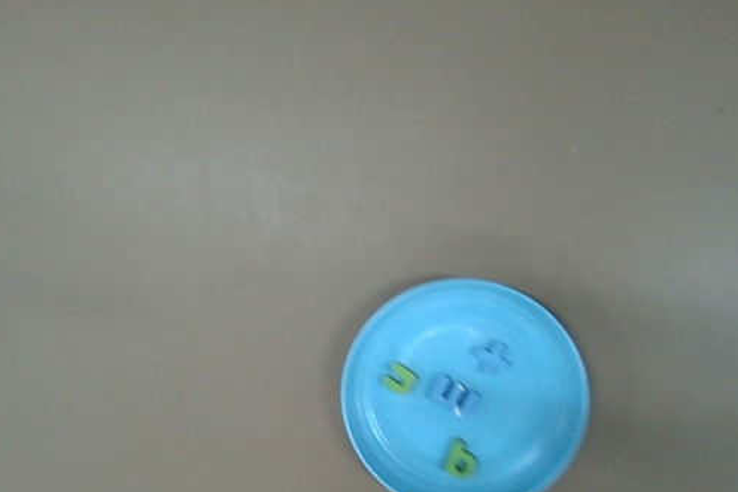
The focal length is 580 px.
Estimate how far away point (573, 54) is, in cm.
45.6
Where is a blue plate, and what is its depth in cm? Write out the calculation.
Pixel: (465, 389)
Endpoints: (342, 397), (588, 397)
Size in pixels = 588 - 342 = 246 px
Actual size ≈ 20.1 cm
Depth = focal length × actual size / size in pixels = 580 × 20.1 / 246 = 47.4 cm
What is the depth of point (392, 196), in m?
0.490
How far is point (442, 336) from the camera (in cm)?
49.2
